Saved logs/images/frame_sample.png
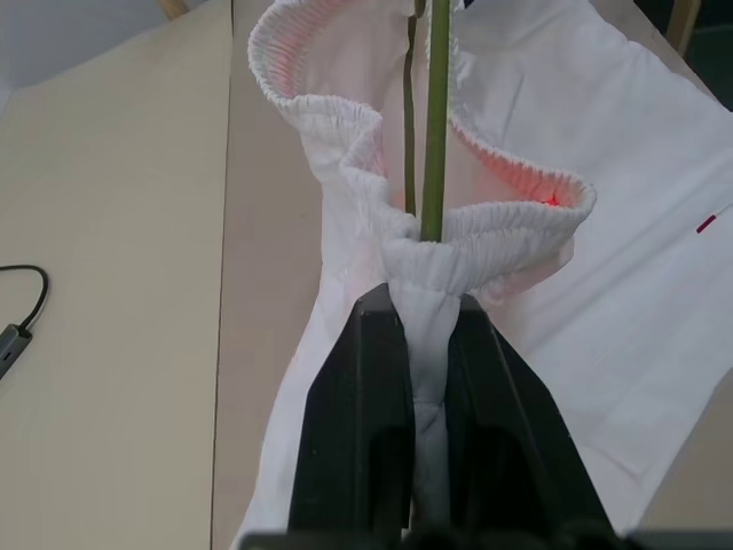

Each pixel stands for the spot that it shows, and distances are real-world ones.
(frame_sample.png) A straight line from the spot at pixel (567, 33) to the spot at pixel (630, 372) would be 28.7 cm long.
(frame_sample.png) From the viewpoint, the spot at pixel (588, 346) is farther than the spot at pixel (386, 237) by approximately 17.6 cm.
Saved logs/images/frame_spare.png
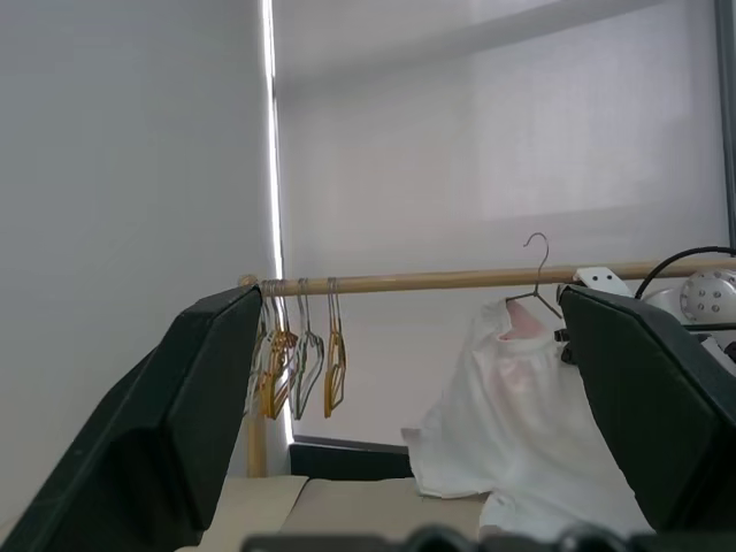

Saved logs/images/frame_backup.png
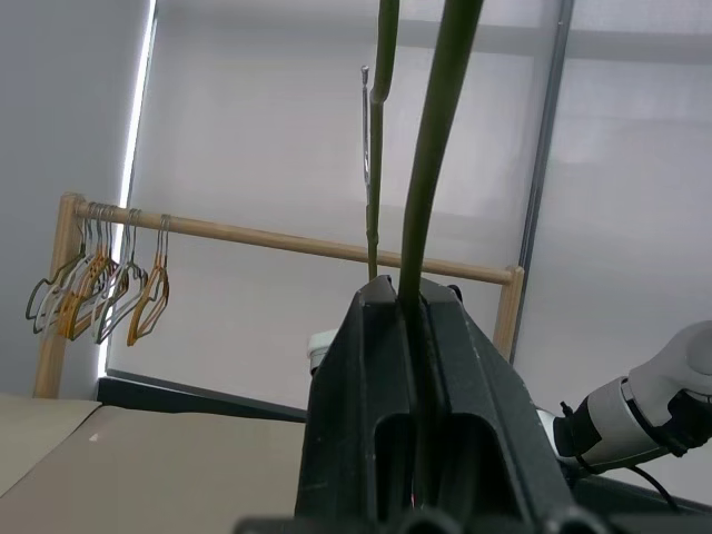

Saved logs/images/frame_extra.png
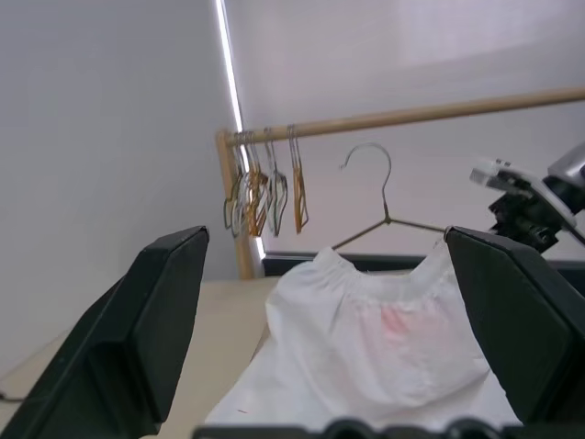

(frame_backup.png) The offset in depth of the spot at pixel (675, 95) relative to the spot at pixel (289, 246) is 14.5 cm.
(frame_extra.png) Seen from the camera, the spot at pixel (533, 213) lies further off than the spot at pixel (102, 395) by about 28.6 cm.
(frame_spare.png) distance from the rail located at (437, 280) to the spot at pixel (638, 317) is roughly 69.0 cm
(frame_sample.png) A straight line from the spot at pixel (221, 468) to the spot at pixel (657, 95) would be 39.9 cm long.
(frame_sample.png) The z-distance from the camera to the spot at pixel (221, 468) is 29.1 cm.
